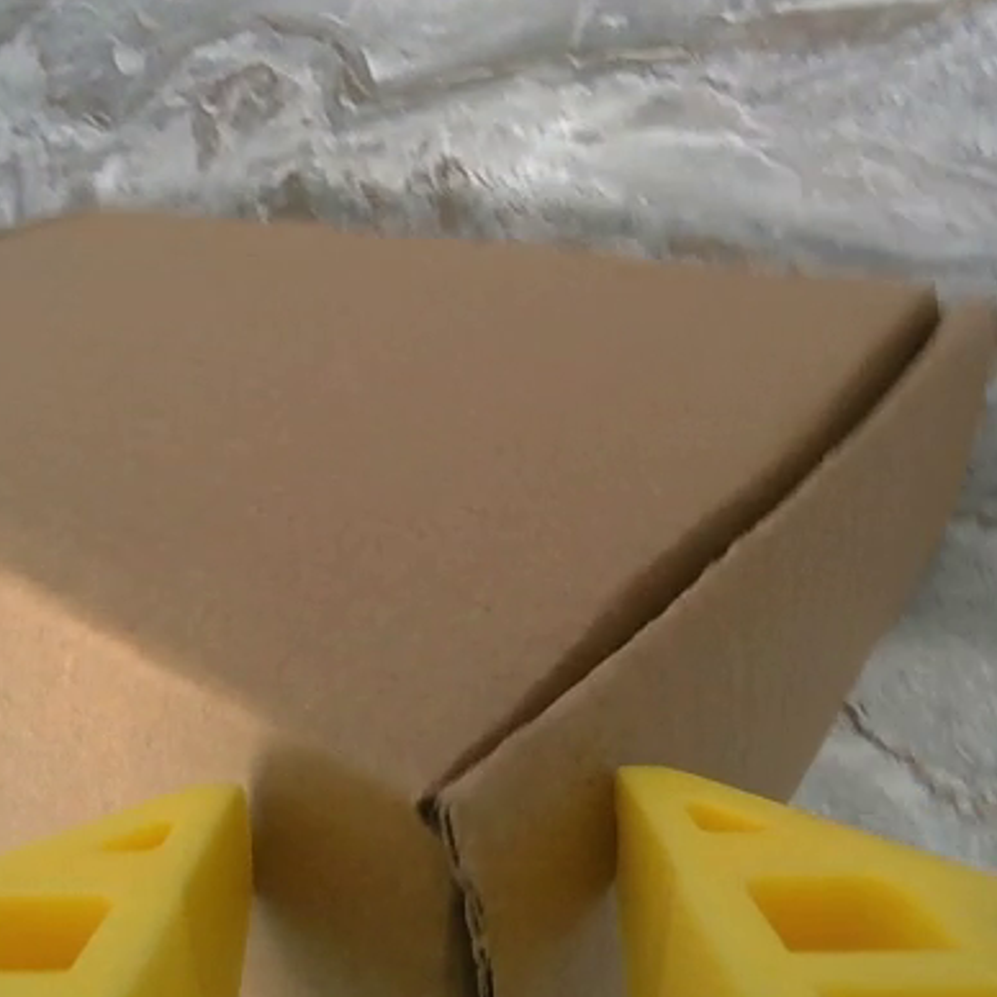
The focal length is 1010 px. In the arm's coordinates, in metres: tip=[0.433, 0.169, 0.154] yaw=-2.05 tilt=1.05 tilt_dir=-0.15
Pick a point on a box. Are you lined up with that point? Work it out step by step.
Box: at (98, 510)
Going straight down, the gripper lands at: (425, 825)
Offset right in the picture ≈ -0.045 m
Offset up in the picture ≈ 0.043 m
Picture right, in the arm's axes = (cos(yaw), sin(yaw)) = (cos(-2.05), sin(-2.05)) = (-0.461, -0.887)
Picture up, in the arm's axes = (-sin(yaw), cos(yaw)) = (0.887, -0.461)
Move = offset right * picture right + offset up * picture up = -0.045 * (-0.461, -0.887) + 0.043 * (0.887, -0.461) = (0.059, 0.020) m
New position = tip + move = (0.433, 0.169) + (0.059, 0.020) = (0.492, 0.189) m
Length of the move = sqrt(0.059^2 + 0.020^2) = 0.062 m
Lined up (within 0.02 m)? 0.062 >= 0.02, so no
